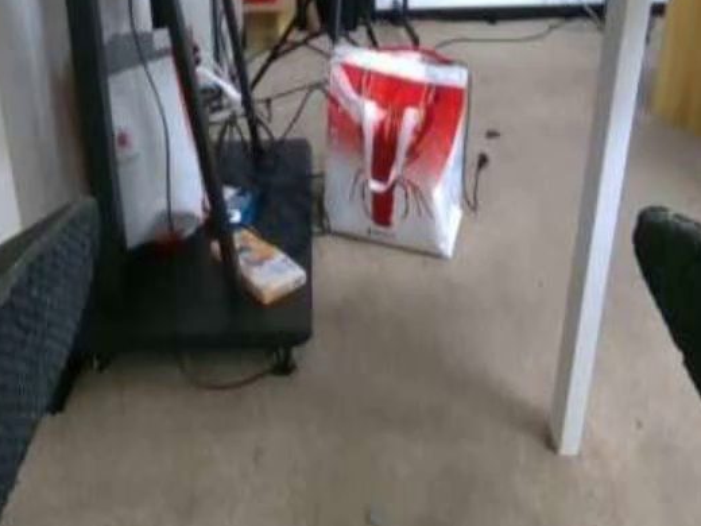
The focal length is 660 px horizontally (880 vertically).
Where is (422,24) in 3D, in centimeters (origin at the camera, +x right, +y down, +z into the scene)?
(30.6, -77.3, 281.3)

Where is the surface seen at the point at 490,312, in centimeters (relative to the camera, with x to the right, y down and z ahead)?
(25.1, 6.6, 122.9)

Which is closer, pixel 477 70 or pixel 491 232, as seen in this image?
pixel 491 232

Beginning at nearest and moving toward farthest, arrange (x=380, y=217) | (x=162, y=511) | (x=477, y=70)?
1. (x=162, y=511)
2. (x=380, y=217)
3. (x=477, y=70)

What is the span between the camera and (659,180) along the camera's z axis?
5.442 ft

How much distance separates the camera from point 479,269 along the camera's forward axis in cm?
133.9

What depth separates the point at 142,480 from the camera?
915 millimetres

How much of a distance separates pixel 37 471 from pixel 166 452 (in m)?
0.181

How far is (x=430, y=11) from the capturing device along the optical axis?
2837mm

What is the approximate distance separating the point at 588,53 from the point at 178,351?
1979mm

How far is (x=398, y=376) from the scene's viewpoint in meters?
1.095

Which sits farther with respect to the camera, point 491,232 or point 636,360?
point 491,232

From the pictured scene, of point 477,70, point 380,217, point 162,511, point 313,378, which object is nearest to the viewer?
point 162,511

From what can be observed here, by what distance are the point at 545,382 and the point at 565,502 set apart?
0.694 ft

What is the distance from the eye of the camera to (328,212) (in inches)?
55.60

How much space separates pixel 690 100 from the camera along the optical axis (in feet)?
6.220

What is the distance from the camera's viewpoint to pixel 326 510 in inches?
35.08

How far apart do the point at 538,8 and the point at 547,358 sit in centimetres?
202.2

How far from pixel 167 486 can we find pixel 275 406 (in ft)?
0.630

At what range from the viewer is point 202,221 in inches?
50.32

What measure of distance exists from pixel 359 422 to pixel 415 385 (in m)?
0.118

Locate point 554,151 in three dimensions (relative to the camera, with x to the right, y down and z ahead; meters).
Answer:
(0.544, -0.226, 1.787)

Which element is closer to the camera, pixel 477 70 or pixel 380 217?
pixel 380 217
